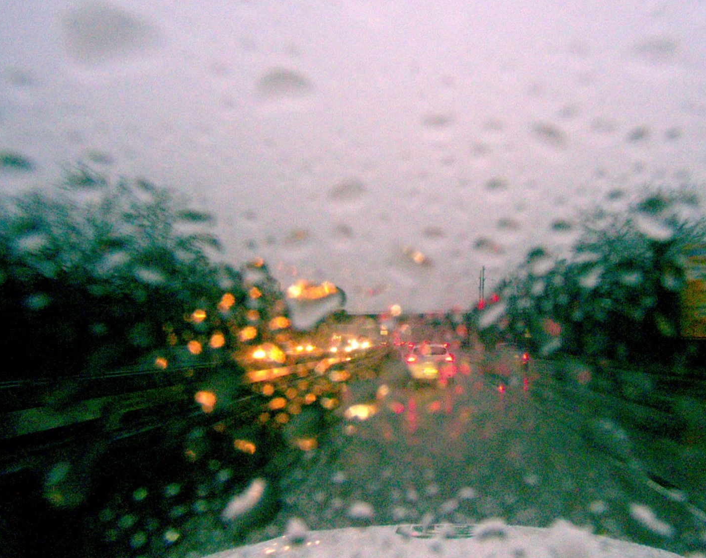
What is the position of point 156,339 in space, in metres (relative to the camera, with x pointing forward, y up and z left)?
(40.77, -4.94, 15.13)

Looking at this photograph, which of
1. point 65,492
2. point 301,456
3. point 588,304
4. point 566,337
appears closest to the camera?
point 65,492

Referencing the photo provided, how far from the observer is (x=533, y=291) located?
47.8 metres

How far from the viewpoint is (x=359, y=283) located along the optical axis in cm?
5069

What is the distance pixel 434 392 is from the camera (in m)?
15.8

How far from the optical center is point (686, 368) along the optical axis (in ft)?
68.9

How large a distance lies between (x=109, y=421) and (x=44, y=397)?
3.58 feet

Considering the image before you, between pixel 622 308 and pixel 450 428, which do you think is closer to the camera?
pixel 450 428

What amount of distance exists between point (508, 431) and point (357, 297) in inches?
1698

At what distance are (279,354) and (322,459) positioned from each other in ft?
102

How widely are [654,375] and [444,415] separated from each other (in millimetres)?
11366

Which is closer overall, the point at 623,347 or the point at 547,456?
the point at 547,456

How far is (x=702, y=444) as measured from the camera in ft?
59.9

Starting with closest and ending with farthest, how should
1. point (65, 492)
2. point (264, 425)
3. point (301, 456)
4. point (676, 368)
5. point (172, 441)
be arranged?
point (65, 492)
point (172, 441)
point (301, 456)
point (264, 425)
point (676, 368)

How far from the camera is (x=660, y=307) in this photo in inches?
793

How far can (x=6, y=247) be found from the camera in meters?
26.3

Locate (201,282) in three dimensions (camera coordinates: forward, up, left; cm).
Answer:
(4960, -58, 1412)

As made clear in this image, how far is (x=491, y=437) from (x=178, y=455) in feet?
14.6

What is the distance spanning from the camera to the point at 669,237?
20019 mm

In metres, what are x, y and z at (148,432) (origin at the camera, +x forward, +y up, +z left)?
(4.80, -1.46, 1.90)

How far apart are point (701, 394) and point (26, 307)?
3222 centimetres

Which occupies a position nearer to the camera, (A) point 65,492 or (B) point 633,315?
(A) point 65,492

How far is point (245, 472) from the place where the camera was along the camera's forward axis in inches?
211
